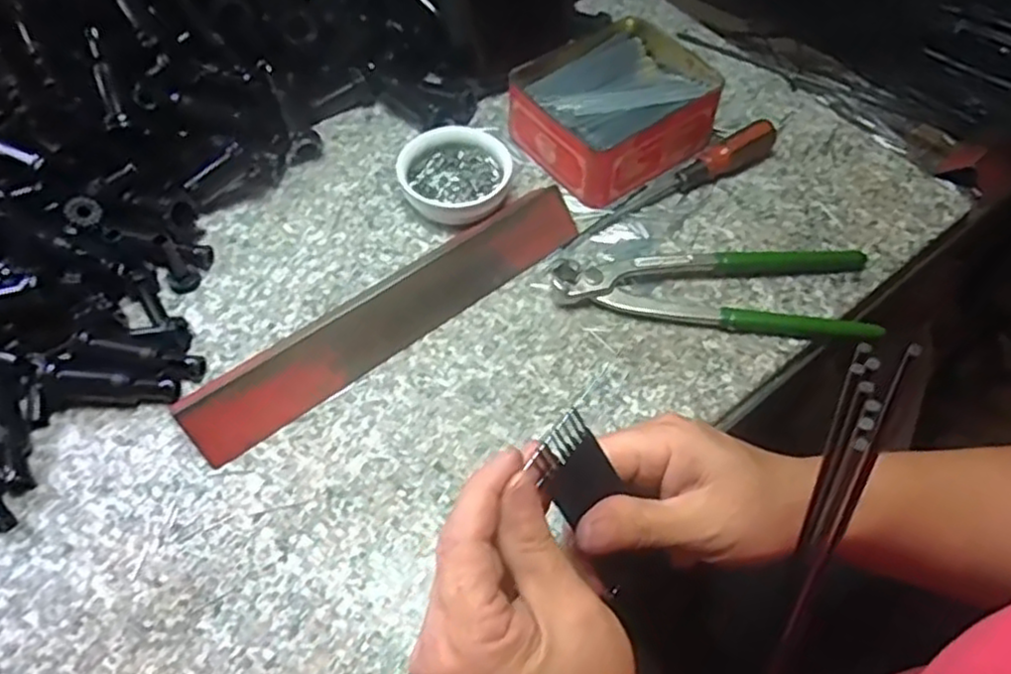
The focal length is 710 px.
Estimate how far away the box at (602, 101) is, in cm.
49.2
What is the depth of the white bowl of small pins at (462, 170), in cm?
46.2
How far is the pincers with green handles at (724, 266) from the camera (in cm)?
43.9
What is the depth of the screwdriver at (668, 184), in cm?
47.3
